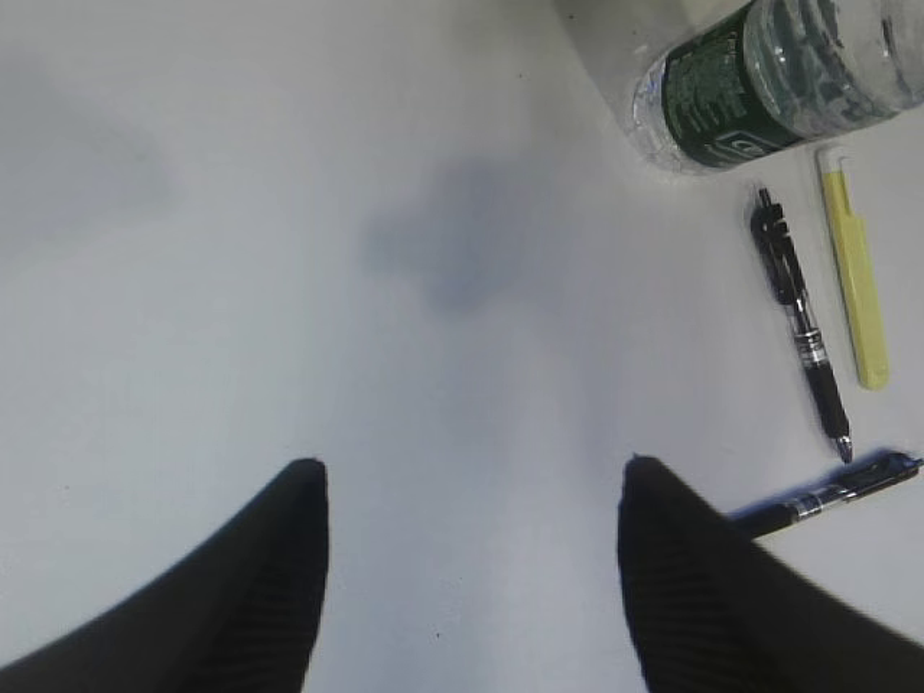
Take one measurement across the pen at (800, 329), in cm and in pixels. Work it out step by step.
Physical size: about 13.8 cm
Opposite edges: (759, 196), (840, 457)
Size in the image = sqrt((840 - 759)^2 + (457 - 196)^2) = 273 px
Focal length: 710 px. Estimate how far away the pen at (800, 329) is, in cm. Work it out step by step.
Distance from the camera = focal length * physical size / size in the image = 710 * 13.8 / 273 = 35.9 cm
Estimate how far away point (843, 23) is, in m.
0.221
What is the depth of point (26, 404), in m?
0.254
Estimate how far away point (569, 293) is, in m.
0.320
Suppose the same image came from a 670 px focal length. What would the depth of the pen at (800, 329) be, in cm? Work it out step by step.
Distance from the camera = focal length * physical size / size in the image = 670 * 13.8 / 273 = 33.9 cm
